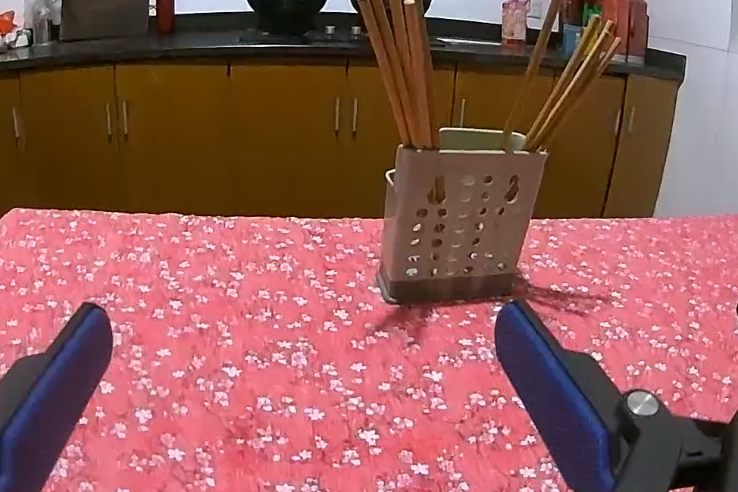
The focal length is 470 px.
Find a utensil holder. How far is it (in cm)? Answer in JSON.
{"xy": [456, 246], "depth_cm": 38.2}
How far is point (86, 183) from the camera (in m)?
1.516
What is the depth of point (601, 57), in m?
0.313
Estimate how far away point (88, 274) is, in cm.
41.4
